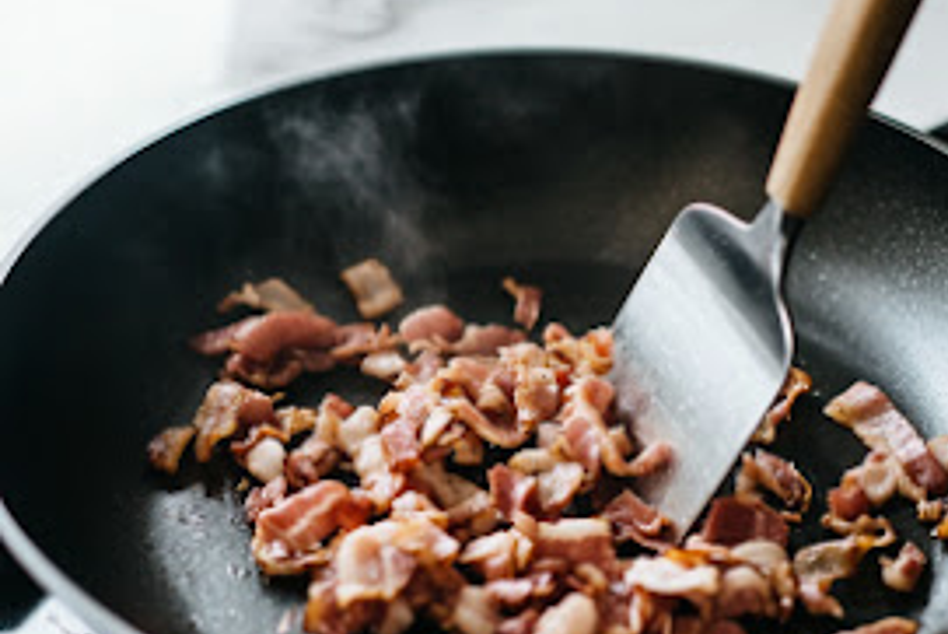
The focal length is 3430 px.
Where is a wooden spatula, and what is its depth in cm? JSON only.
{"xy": [732, 264], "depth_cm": 86.4}
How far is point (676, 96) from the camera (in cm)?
95.8
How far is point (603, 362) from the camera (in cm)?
90.5
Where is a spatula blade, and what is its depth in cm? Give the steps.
Position in the image: (704, 348)
Opposite edges: (680, 534), (729, 215)
Apparent span = √((729 - 680)² + (534 - 215)²) = 323 px
Physical span ≈ 8.1 cm
Distance from the camera = focal length · physical span / apparent span = 3430 · 8.1 / 323 = 86.0 cm
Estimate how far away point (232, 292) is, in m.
0.938
